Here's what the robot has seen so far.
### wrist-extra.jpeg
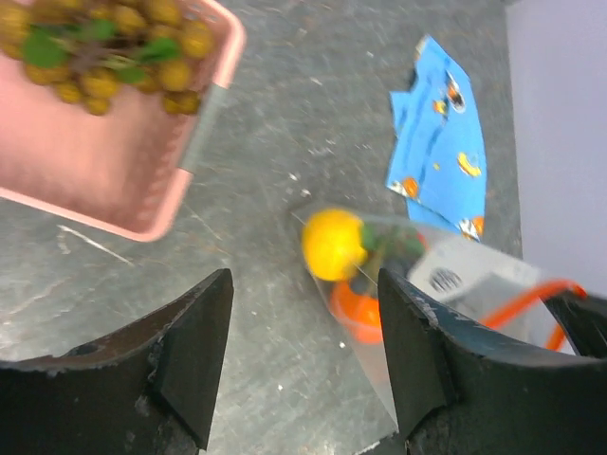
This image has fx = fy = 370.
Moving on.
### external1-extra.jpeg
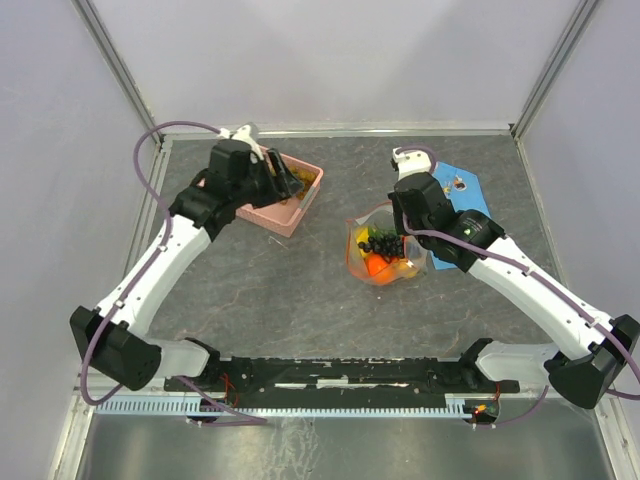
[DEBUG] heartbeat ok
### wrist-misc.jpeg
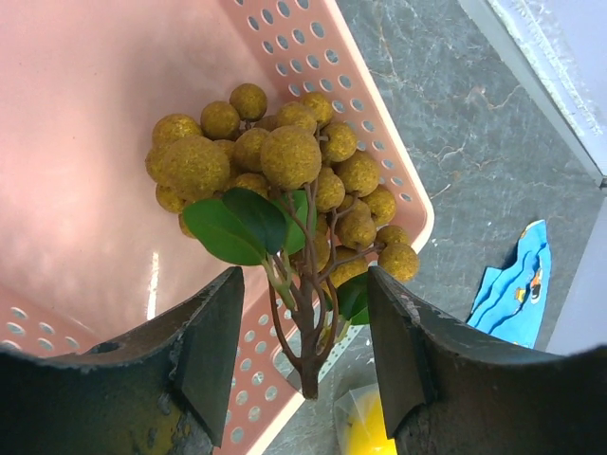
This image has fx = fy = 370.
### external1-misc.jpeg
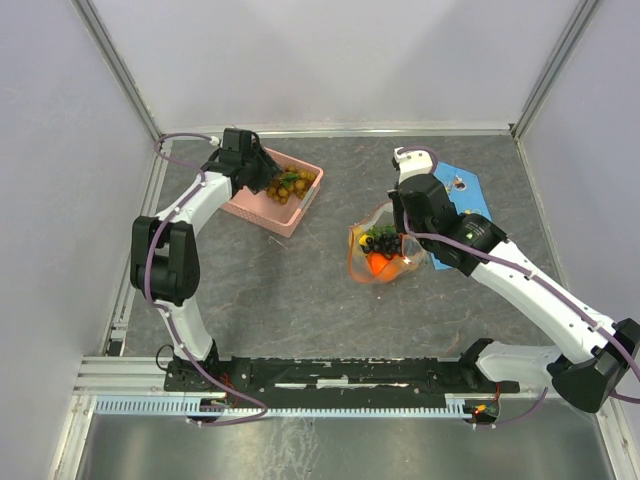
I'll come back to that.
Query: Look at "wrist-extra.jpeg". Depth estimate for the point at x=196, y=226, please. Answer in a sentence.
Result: Seen from the camera, the point at x=196, y=226 lies at a depth of 381 mm.
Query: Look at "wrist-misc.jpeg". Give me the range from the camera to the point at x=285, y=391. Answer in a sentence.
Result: The point at x=285, y=391 sits 218 mm from the camera.
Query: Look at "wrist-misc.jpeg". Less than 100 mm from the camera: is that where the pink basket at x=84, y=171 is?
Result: Nope.
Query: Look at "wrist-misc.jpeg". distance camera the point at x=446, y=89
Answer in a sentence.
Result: The distance from the camera to the point at x=446, y=89 is 353 mm.
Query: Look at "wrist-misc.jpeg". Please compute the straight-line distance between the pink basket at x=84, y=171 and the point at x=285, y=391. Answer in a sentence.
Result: Measured in 3D, the distance from the pink basket at x=84, y=171 to the point at x=285, y=391 is 167 mm.
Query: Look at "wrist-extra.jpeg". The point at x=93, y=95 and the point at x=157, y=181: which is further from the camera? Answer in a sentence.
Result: Checking the point at x=93, y=95 against the point at x=157, y=181, the farther from the camera turns out to be the point at x=157, y=181.
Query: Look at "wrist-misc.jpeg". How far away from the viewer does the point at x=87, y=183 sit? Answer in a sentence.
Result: The distance between the lens and the point at x=87, y=183 is 198 mm.
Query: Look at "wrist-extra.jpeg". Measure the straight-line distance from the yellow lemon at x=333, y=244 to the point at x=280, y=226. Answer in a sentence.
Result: The distance separating the yellow lemon at x=333, y=244 and the point at x=280, y=226 is roughly 82 mm.
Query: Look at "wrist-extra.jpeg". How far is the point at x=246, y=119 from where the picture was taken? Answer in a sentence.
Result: The distance from the camera to the point at x=246, y=119 is 413 mm.
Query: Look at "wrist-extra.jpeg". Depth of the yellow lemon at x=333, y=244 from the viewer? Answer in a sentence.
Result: Measured from the camera, the yellow lemon at x=333, y=244 is 381 mm away.
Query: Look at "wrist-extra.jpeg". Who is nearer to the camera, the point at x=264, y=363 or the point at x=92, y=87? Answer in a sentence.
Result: Out of the point at x=264, y=363 and the point at x=92, y=87, closest to the camera is the point at x=92, y=87.
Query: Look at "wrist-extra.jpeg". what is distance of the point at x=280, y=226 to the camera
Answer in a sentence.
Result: The distance from the camera to the point at x=280, y=226 comes out to 435 mm.
